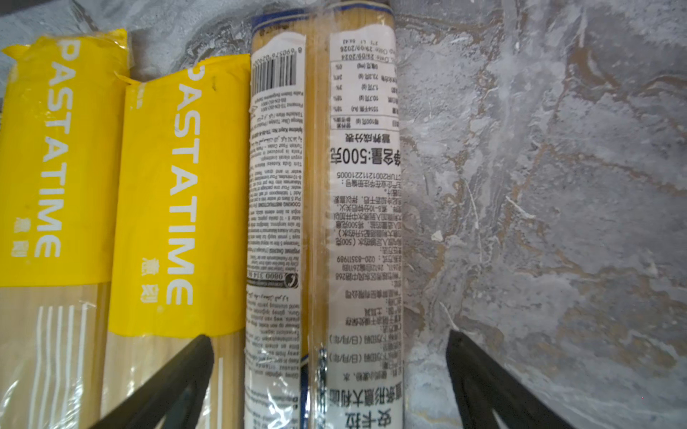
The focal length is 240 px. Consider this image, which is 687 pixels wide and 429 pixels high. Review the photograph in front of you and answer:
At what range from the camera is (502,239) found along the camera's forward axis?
12.9 centimetres

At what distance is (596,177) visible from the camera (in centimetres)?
12.5

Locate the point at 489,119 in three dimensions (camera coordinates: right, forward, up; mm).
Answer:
(92, 135, 48)

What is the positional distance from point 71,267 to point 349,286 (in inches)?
6.41

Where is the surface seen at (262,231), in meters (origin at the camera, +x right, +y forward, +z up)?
(-0.034, 0.126, -0.010)

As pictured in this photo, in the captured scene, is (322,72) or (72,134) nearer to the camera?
(322,72)

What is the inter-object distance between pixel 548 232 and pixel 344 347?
0.12 meters

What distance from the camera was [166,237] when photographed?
0.13 metres

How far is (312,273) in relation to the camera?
0.12 metres

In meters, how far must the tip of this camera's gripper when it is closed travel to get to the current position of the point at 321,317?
0.02

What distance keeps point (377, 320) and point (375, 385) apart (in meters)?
0.03

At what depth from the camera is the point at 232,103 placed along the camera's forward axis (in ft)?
0.45

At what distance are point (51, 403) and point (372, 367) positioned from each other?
179mm

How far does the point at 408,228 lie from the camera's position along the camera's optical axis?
13.7 cm

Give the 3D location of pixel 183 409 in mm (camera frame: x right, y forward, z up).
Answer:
(-46, 78, -61)

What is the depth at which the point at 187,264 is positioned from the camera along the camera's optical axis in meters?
0.12

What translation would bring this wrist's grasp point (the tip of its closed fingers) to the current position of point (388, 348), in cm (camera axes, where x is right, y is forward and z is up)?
(3.0, 2.0, -1.1)

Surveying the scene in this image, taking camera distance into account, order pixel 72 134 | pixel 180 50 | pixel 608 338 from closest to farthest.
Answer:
pixel 608 338, pixel 72 134, pixel 180 50

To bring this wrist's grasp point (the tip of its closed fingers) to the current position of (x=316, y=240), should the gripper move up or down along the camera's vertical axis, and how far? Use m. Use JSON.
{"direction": "up", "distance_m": 0.037}

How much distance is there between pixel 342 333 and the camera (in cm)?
11.2

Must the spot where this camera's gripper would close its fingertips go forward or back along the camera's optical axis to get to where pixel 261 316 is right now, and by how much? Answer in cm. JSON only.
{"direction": "forward", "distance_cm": 2.5}

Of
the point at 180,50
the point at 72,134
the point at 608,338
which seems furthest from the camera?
the point at 180,50

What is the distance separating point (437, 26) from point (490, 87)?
0.153ft

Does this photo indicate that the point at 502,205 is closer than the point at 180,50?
Yes

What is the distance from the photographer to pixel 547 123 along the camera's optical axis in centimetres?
13.1

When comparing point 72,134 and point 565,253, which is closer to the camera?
point 565,253
